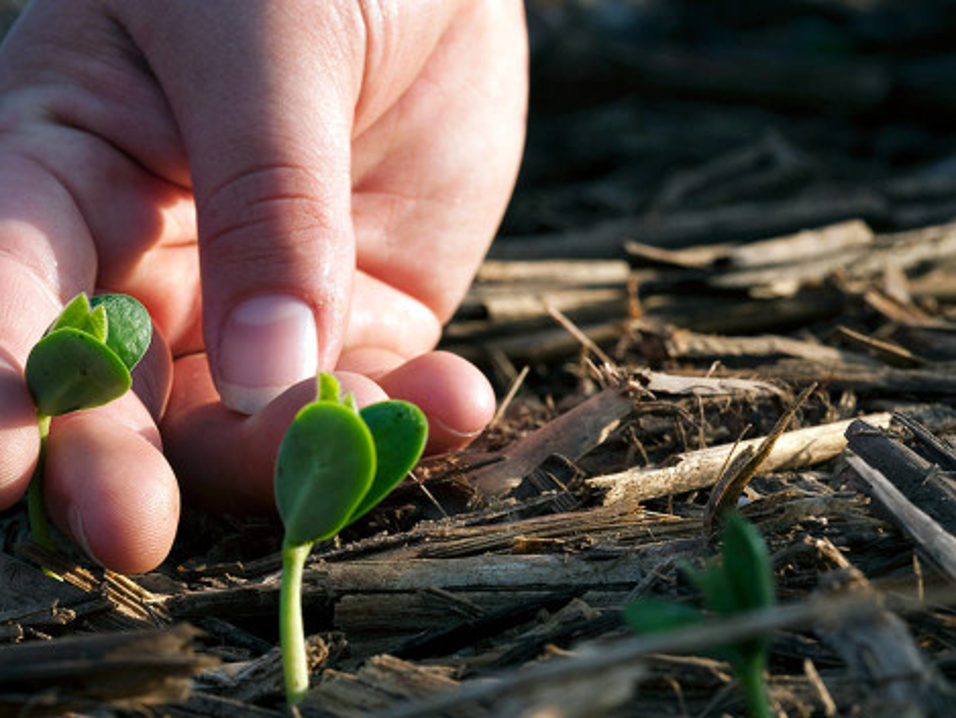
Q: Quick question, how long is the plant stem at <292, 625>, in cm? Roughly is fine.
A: It comes to about 2 centimeters.
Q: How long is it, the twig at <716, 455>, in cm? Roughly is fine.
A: It's 5 centimeters long.
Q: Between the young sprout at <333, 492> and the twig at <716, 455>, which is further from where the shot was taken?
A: It's the twig.
